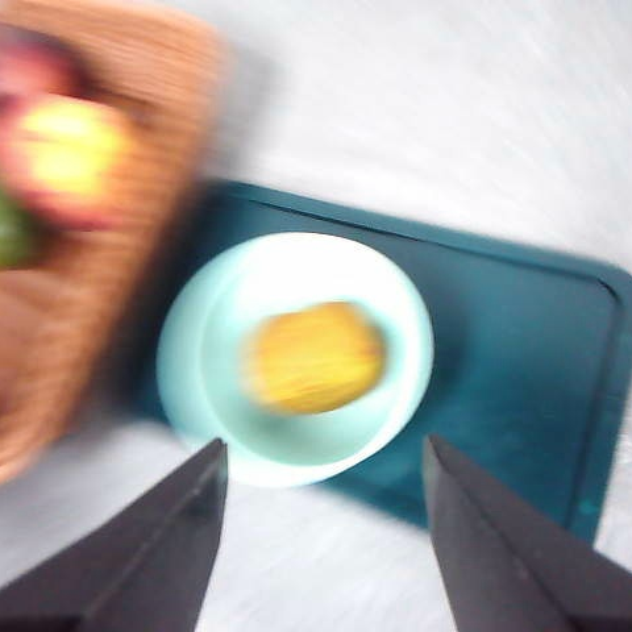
Operator: If air were blown at the dark tray @ x=539, y=328 from the photo's middle outward, which way would the dark tray @ x=539, y=328 be pushed, right or left?
Robot: right
Operator: Trimming one side off the image so that the dark tray @ x=539, y=328 stays in, which side goes, the left or right?
Robot: left
